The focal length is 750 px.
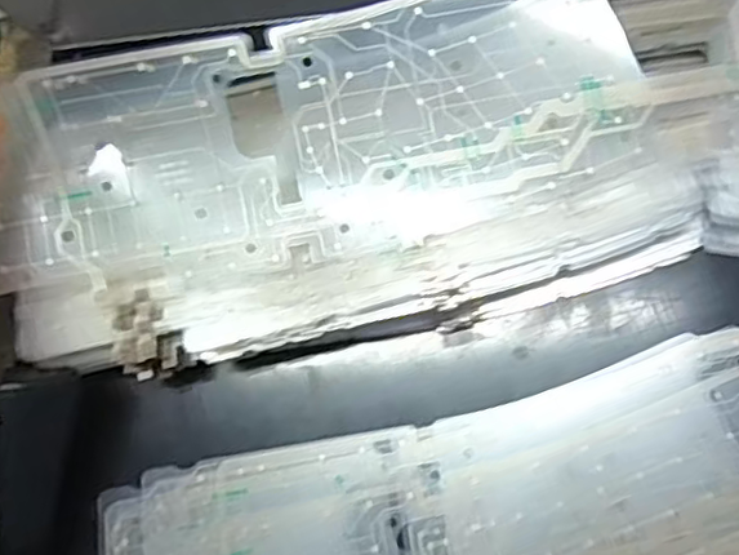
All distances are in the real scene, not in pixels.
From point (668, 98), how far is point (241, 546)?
0.881 feet

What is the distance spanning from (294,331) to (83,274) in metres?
0.090

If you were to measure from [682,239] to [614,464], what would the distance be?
106mm

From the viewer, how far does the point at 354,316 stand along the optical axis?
13.26 inches

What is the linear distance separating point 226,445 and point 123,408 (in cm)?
5.0

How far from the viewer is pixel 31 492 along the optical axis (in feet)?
1.122

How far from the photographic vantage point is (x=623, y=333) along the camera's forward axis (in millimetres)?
334

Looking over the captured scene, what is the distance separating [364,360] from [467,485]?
72 mm

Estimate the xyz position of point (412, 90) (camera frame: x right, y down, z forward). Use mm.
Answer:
(19, -80, 320)

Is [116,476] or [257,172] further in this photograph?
[116,476]

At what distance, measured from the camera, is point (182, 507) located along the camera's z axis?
1.191 ft

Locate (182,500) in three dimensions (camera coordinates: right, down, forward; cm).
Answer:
(-7.9, 9.7, 36.4)

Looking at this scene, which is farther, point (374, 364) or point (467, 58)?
point (374, 364)

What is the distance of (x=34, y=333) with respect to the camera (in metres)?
0.358

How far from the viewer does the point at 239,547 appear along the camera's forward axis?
1.157 ft

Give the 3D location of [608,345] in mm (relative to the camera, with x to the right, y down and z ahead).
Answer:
(109, 31, 335)

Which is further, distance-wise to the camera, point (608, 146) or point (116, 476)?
point (116, 476)

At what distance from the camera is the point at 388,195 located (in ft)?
1.071

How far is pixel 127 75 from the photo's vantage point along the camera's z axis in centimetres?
33.1

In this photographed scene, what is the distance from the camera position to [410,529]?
1.105ft

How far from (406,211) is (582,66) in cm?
9.8
